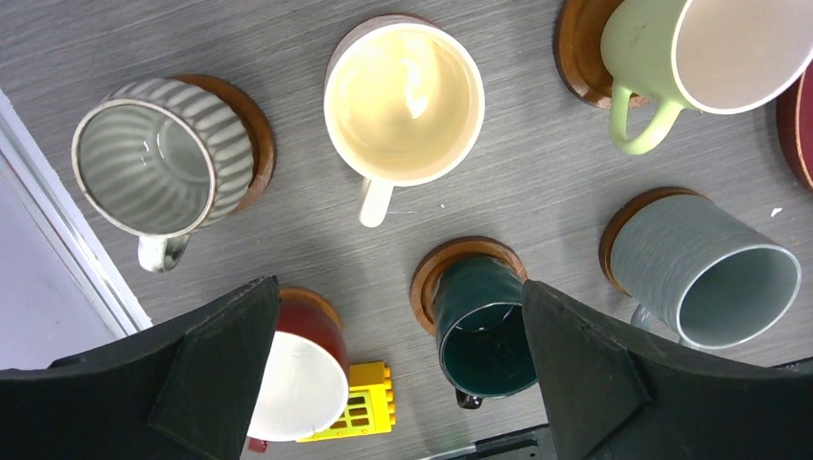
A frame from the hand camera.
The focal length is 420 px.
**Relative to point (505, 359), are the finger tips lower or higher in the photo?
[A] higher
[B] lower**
[A]

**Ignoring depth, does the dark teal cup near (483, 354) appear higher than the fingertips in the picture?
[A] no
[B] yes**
[A]

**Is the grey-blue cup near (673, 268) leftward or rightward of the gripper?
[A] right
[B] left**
[A]

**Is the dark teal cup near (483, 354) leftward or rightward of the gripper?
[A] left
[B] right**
[B]

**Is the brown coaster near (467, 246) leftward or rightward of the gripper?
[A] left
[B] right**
[B]

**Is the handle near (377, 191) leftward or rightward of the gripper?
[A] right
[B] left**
[B]

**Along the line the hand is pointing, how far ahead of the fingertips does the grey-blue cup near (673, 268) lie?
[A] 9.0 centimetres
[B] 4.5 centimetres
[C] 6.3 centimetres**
[A]

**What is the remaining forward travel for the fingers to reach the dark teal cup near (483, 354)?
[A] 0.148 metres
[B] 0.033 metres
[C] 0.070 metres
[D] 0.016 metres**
[C]

